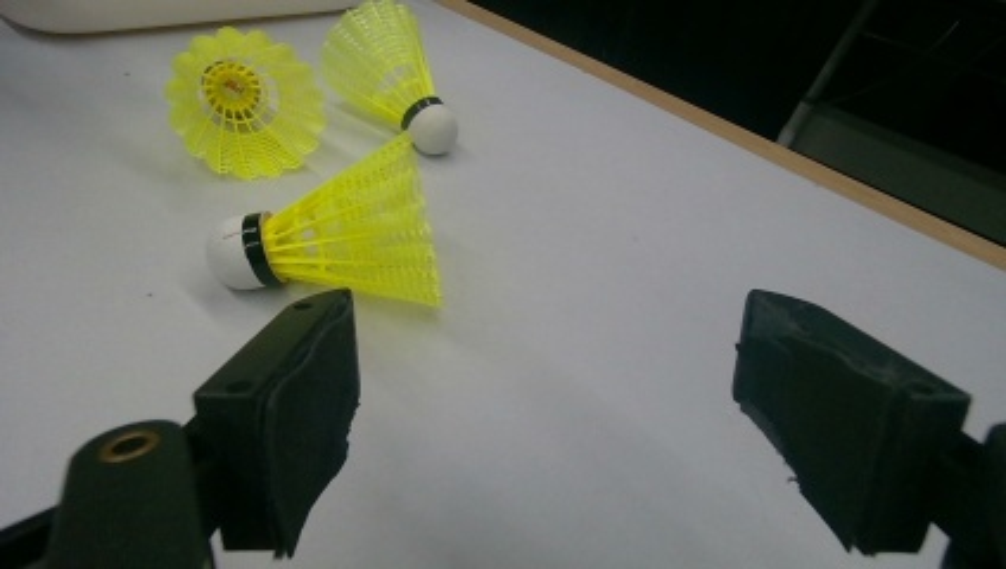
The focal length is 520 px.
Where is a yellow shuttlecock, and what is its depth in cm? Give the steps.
Location: (245, 98)
Endpoints: (193, 155), (294, 55)
Span in pixels = sqrt((294 - 193)^2 + (155 - 55)^2) = 142 px
Physical span: about 6.4 cm
Distance from the camera = focal length * physical span / span in pixels = 520 * 6.4 / 142 = 23.4 cm
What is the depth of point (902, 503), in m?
0.066
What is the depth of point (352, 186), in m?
0.172
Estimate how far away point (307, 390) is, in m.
0.073
